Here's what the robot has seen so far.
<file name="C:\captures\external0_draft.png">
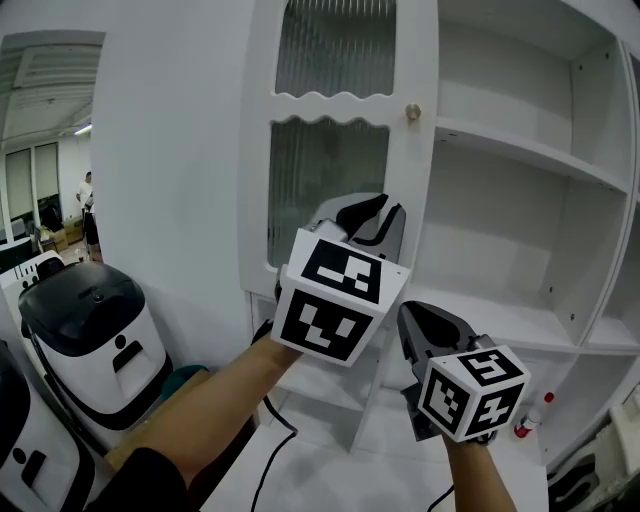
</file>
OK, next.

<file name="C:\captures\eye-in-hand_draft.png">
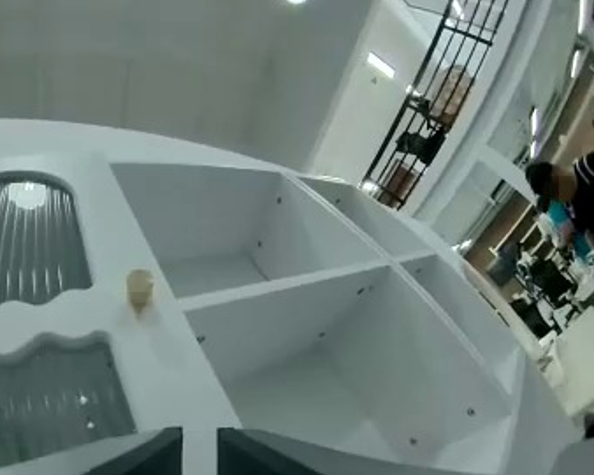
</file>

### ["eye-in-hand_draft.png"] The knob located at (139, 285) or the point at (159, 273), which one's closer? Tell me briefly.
It looks like the knob located at (139, 285) is nearer.

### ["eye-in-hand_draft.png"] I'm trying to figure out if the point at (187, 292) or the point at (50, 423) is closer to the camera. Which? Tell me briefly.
Going with the point at (50, 423).

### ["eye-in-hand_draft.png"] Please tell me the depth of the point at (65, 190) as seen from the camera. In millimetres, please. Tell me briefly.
Around 239 mm.

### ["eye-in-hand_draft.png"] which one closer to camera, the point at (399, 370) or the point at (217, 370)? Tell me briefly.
The point at (217, 370) is closer to the camera.

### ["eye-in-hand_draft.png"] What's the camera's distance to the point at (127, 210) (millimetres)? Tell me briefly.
The point at (127, 210) sits about 252 mm away.

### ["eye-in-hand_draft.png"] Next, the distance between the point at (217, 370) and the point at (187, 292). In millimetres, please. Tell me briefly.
Roughly 231 mm in a straight line.

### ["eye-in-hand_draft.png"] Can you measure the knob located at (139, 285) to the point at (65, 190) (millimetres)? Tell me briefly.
Somewhere around 203 mm.

